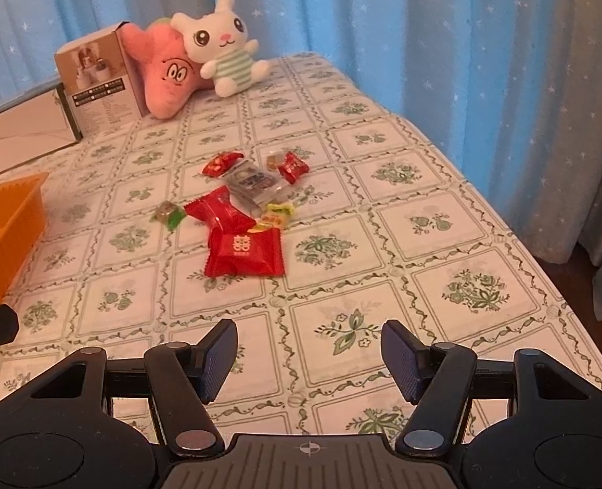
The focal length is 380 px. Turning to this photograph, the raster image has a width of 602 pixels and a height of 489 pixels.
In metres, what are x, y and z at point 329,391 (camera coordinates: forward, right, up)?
(0.246, 0.018, -0.098)

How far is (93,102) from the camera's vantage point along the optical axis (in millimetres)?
623

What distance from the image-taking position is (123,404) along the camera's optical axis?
0.834 feet

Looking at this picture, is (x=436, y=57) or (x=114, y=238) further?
(x=436, y=57)

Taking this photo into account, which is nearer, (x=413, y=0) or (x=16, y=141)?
(x=16, y=141)

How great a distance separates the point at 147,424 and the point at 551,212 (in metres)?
1.252

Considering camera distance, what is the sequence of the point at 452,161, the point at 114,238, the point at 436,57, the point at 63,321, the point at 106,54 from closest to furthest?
1. the point at 63,321
2. the point at 114,238
3. the point at 106,54
4. the point at 436,57
5. the point at 452,161

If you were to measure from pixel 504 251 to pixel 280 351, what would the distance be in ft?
0.678

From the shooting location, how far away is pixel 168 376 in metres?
0.079

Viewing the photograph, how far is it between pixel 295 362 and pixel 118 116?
0.611m

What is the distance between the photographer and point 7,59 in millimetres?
800

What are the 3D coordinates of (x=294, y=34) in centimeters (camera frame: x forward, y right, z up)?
(79.1, -1.6, 47.6)

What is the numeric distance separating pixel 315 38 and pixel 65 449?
936mm

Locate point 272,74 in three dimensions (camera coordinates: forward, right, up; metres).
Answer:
(0.713, -0.057, 0.333)

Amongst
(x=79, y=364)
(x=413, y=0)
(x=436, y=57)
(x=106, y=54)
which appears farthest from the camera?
(x=436, y=57)

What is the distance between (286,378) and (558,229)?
1.191m

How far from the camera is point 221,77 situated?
620 millimetres

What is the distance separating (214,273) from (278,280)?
5.4 cm

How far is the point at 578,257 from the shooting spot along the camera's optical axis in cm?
116.1

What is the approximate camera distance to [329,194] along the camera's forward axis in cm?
40.3

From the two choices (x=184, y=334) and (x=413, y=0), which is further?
(x=413, y=0)

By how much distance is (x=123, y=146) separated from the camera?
57.8cm

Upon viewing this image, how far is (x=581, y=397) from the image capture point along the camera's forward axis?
2.42 inches
